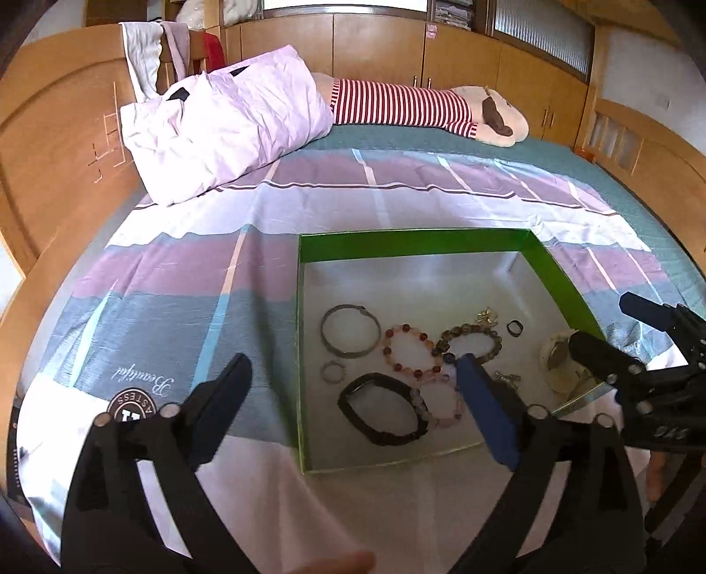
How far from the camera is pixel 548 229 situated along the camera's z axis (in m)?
0.410

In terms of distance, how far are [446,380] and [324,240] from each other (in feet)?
0.572

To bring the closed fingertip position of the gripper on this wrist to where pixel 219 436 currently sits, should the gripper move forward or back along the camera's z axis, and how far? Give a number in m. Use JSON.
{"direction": "back", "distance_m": 0.058}

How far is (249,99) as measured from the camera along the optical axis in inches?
19.35

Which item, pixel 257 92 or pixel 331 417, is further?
pixel 257 92

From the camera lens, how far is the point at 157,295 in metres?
0.282

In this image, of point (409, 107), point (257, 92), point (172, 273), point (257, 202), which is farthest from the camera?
point (409, 107)

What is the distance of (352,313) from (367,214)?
0.636 ft

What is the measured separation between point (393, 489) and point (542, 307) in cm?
25.4

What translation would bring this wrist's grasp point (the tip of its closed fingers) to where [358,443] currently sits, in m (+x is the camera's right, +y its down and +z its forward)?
(0.004, 0.093, 0.057)

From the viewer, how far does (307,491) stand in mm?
158

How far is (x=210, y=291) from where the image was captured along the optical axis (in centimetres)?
29.4

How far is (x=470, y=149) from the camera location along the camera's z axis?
2.289 feet

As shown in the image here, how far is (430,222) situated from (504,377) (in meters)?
0.260

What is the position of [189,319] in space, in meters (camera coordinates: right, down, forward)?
(-0.184, 0.042, 0.264)

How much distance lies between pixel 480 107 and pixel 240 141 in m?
0.827

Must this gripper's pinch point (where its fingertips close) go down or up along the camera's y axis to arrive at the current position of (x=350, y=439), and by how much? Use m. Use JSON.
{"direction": "down", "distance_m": 0.091}

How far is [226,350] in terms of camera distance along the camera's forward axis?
241 millimetres

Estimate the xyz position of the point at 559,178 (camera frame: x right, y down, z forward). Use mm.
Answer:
(592, -298, 572)

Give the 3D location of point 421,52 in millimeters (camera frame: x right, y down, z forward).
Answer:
(283, -953, 804)

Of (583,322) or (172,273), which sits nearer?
(583,322)

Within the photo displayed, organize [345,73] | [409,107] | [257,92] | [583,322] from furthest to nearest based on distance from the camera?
[345,73]
[409,107]
[257,92]
[583,322]

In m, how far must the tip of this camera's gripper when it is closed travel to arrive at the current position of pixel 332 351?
0.121

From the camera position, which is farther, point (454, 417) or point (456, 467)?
point (454, 417)

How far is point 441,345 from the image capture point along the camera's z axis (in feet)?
0.808

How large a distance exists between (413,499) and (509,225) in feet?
1.432

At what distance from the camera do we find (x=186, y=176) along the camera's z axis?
41.8 cm
